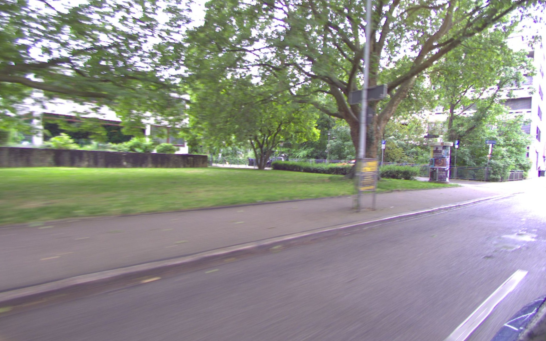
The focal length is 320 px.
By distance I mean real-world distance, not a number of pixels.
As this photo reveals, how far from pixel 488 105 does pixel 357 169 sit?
2633cm

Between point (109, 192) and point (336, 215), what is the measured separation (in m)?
6.87

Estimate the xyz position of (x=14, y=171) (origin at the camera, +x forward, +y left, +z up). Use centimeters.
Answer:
(1633, 1374, -3)

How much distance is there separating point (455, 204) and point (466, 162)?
23.2 m

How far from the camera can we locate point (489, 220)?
30.5 ft

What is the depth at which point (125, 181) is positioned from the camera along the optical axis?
44.5ft

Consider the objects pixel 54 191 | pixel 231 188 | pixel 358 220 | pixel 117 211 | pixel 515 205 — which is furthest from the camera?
pixel 515 205

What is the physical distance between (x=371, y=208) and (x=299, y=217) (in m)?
2.99

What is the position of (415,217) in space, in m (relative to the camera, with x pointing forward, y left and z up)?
(9.64, -4.20, -1.33)

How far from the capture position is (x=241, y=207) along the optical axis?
8786 mm

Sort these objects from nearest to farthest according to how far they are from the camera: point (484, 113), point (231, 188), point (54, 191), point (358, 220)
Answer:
point (358, 220)
point (54, 191)
point (231, 188)
point (484, 113)

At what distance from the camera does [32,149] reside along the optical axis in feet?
66.4

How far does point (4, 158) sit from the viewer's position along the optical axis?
1912 centimetres

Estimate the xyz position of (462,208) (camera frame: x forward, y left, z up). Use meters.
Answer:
(11.87, -6.81, -1.31)

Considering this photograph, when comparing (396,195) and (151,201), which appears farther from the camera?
(396,195)

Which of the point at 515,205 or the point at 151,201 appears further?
the point at 515,205

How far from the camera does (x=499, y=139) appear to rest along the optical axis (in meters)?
30.9

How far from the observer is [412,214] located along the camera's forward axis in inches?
391

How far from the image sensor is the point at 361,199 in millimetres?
11753

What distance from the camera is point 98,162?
23520 mm

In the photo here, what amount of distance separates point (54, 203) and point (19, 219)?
138 centimetres

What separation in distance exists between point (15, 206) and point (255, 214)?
5.20 meters

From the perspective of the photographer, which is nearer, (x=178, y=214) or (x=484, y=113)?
(x=178, y=214)
